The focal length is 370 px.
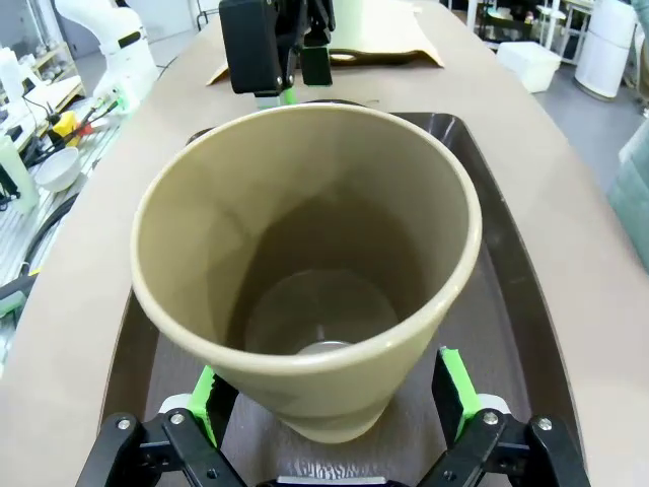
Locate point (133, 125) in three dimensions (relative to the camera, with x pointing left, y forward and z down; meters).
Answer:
(0.278, 0.450, -0.180)

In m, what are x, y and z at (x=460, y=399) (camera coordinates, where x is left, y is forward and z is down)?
(-0.039, 0.100, 0.044)

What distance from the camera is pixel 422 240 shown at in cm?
11.9

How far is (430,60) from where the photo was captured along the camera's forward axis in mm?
495

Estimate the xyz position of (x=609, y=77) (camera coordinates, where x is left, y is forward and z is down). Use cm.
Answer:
(-213.1, 197.6, -132.5)

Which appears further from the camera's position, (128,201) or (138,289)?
(128,201)

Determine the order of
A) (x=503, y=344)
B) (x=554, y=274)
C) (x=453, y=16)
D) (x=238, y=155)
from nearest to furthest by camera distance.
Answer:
(x=238, y=155), (x=503, y=344), (x=554, y=274), (x=453, y=16)

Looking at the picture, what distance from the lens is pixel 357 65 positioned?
49.5cm

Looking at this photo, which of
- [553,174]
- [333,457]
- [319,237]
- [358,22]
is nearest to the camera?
[319,237]

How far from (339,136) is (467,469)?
10.2 centimetres

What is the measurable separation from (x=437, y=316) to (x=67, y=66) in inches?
149.26

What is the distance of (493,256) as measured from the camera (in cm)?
26.1

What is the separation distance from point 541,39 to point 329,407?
326.3cm

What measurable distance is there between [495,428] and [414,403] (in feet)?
0.41

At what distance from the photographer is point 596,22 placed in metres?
1.77

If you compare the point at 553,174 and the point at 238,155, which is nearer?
the point at 238,155

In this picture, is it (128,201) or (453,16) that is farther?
(453,16)

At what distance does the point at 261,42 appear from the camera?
6.74 inches

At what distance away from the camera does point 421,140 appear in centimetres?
9.8

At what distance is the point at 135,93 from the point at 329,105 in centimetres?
84.4

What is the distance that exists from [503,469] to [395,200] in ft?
0.30

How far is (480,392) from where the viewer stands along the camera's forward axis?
0.664 feet

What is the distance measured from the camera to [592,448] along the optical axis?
0.551ft
